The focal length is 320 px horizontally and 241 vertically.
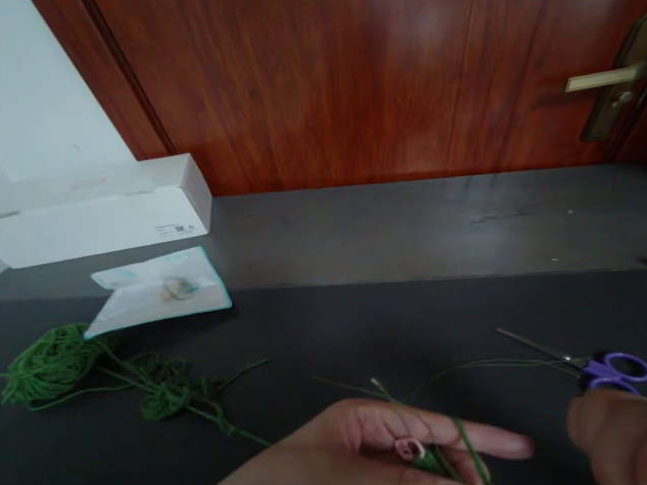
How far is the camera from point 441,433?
5.60 inches

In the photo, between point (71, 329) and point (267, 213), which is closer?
point (71, 329)

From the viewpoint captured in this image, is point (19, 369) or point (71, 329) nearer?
point (19, 369)

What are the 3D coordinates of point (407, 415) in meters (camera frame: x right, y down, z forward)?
(0.042, 0.115, 0.152)

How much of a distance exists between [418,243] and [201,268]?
32.7cm

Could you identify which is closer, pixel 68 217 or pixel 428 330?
pixel 428 330

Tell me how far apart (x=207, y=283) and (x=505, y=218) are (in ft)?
1.582

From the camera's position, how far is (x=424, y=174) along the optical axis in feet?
2.455

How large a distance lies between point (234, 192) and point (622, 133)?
81.7 cm

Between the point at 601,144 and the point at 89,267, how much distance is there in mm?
1058

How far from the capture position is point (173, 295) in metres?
0.431

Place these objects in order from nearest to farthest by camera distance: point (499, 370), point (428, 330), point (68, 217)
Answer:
1. point (499, 370)
2. point (428, 330)
3. point (68, 217)

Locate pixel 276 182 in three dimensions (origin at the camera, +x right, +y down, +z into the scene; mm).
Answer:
(-110, -183, 764)

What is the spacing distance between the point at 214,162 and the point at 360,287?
0.533 m

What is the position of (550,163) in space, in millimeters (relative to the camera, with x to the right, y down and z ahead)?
(484, -221, 700)

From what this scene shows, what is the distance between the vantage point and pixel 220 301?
408mm

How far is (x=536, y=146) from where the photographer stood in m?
0.682

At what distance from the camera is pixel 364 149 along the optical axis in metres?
0.704

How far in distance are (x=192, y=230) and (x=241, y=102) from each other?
0.339m

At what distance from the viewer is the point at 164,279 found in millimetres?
437

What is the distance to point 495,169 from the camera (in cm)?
72.6

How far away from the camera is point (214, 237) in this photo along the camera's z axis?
62.2 cm

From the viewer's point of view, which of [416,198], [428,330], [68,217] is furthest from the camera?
[416,198]
